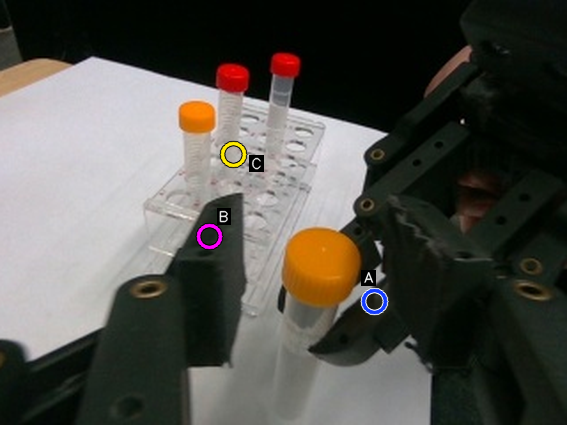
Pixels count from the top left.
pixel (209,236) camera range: 8 centimetres
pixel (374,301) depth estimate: 12 centimetres
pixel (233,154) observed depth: 28 centimetres
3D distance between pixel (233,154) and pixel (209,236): 20 centimetres
